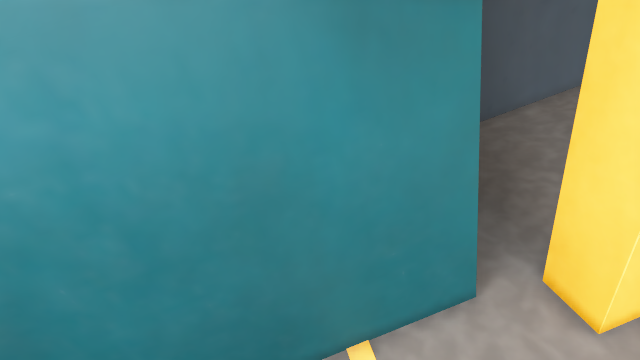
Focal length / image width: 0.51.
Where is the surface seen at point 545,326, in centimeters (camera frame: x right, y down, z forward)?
(43.1, 28.0, 64.3)

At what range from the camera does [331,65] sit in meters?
0.39

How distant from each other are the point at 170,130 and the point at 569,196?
0.62 m

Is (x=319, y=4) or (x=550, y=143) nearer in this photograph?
(x=319, y=4)

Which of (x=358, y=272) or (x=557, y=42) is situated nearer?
(x=358, y=272)

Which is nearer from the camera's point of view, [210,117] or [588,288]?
[210,117]

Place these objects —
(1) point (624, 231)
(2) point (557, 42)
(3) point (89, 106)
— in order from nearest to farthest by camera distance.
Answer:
(3) point (89, 106)
(1) point (624, 231)
(2) point (557, 42)

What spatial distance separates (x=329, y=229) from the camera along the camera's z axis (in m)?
0.52

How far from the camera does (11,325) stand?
46.3 centimetres

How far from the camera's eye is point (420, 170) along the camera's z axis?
503 mm

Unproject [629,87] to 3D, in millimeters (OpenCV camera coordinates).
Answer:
(376, -112, 408)

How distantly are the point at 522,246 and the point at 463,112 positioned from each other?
0.50 m

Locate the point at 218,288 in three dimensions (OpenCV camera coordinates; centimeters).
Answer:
(-15.8, 16.9, 52.4)

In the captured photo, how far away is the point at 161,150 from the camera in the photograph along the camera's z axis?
1.281 feet

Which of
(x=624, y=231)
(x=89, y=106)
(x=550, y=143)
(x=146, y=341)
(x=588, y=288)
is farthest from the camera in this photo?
(x=550, y=143)

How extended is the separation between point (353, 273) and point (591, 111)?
0.43 m

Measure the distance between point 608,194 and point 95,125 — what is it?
67.6 cm

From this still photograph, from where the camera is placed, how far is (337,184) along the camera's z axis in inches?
18.82

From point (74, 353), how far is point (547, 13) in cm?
150.8

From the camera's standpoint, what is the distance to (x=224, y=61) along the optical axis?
0.36 meters

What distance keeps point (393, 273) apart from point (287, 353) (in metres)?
0.26

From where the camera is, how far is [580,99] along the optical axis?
18.80 inches

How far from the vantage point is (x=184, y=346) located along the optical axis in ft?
1.88
